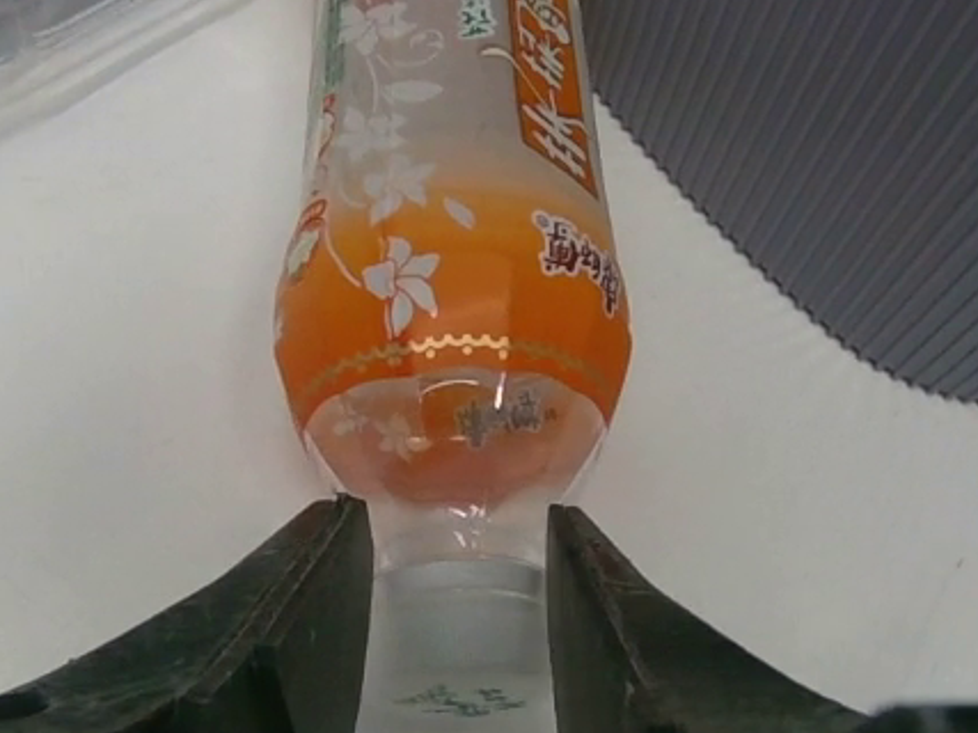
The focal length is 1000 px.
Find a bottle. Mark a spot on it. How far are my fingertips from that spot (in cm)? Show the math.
Where the fingertips would meet: at (453, 518), depth ≈ 14.9 cm
Bottle: at (454, 340), depth ≈ 15.1 cm
Ahead = object depth - fingertip depth = 15.1 - 14.9 = 0.2 cm
Right of the fingertips ≈ 0.0 cm
Down from the fingertips ≈ -2.7 cm
Total distance = √(ahead² + right² + down²) = √(0.2² + 0.0² + (-2.7)²) = 2.7 cm
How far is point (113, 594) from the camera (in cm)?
18.5
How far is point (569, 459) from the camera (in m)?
0.162
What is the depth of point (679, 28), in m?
0.232
